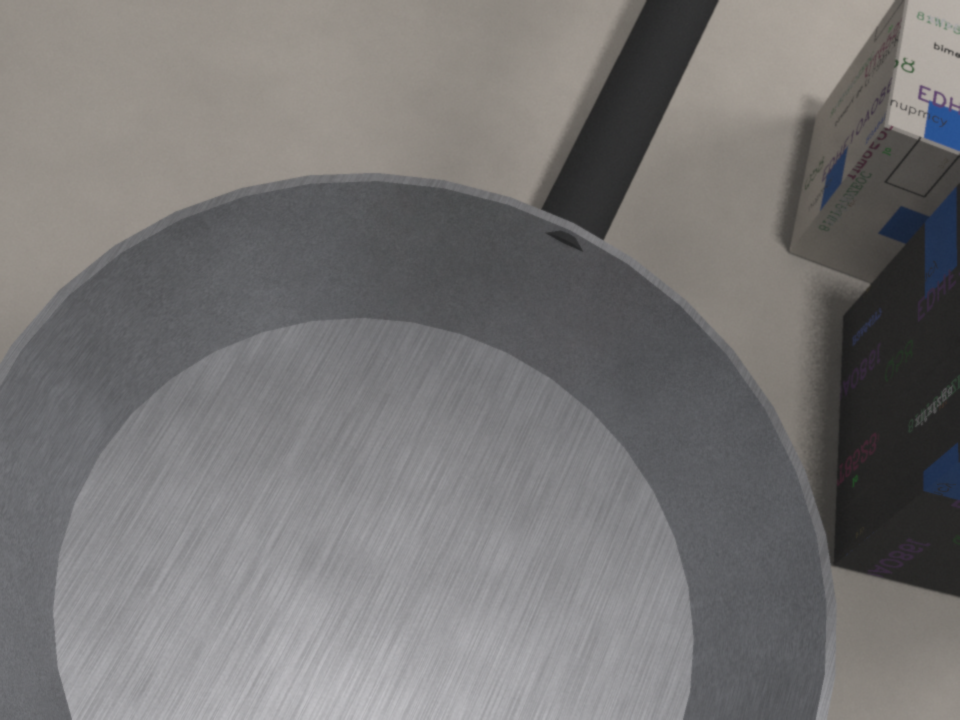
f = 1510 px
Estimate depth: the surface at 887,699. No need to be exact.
46 cm
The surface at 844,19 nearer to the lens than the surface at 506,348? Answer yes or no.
no
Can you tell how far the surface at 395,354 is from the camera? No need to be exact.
48 cm
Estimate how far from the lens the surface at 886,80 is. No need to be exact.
49 cm
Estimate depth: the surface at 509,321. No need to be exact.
48 cm
